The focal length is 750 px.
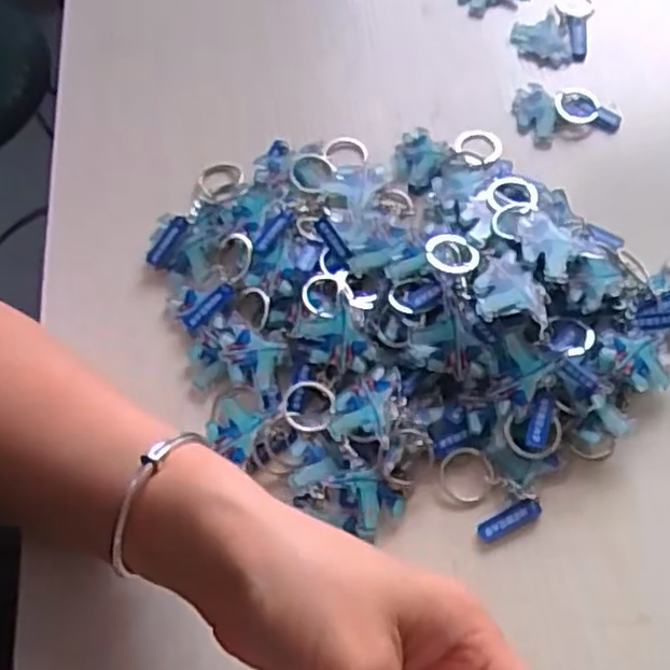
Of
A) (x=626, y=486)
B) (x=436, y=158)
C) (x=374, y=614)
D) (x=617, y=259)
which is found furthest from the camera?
(x=436, y=158)

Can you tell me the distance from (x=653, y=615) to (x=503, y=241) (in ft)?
0.585

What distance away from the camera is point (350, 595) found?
0.225 metres

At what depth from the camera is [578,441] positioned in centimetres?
32.8

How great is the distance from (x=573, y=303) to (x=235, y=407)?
167 millimetres

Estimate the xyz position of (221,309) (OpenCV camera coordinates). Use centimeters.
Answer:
(-5.5, -1.2, 38.1)

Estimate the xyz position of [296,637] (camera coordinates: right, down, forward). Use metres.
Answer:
(-0.011, 0.090, 0.223)

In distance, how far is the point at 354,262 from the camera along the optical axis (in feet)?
1.229

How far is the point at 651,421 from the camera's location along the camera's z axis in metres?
0.335

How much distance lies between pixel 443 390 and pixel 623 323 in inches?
3.66

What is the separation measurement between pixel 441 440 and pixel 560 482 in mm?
57

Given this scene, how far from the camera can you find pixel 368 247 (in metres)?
0.378

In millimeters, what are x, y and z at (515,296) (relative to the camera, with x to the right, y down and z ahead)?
(82, -17, 332)

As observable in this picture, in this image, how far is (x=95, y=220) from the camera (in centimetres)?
102.4

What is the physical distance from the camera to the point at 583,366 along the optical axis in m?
0.331

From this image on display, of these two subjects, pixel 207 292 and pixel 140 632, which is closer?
pixel 140 632

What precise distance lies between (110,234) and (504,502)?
0.822 m

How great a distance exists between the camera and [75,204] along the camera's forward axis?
40.13 inches

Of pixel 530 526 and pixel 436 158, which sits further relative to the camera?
pixel 436 158

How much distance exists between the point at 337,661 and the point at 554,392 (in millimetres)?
161

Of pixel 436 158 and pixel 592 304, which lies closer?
pixel 592 304

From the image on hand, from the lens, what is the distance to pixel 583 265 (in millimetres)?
346

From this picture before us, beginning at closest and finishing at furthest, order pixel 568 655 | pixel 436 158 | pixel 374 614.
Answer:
pixel 374 614
pixel 568 655
pixel 436 158
